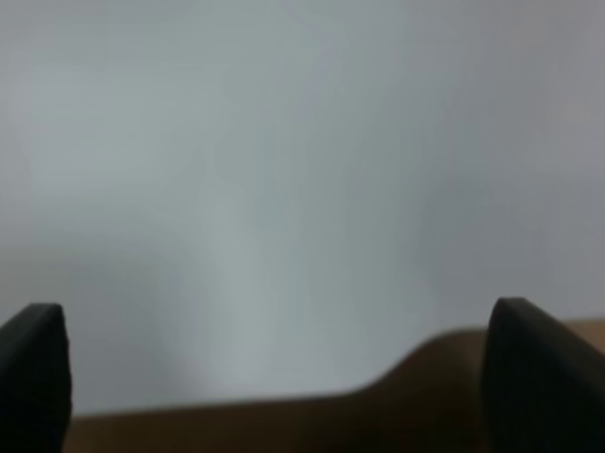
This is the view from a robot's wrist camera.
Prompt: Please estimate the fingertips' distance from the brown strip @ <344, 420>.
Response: Roughly 22.2cm.

